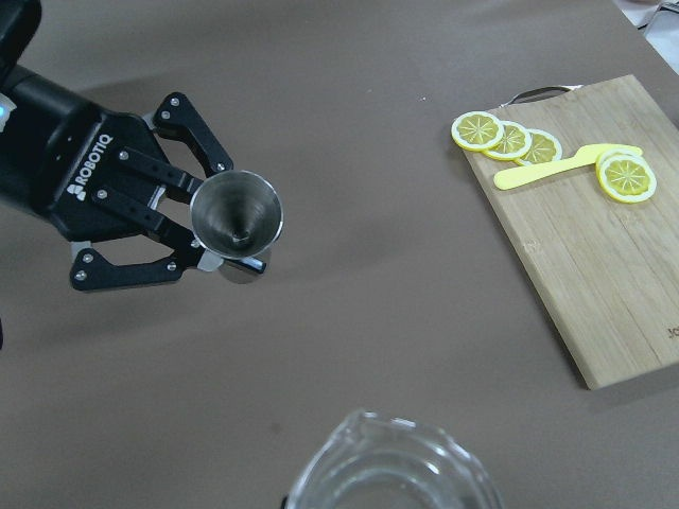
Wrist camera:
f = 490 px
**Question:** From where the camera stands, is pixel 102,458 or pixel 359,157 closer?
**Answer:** pixel 102,458

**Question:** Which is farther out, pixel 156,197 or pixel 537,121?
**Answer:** pixel 537,121

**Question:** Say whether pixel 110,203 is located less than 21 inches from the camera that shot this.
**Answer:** yes

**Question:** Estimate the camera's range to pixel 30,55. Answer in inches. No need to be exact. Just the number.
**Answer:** 27

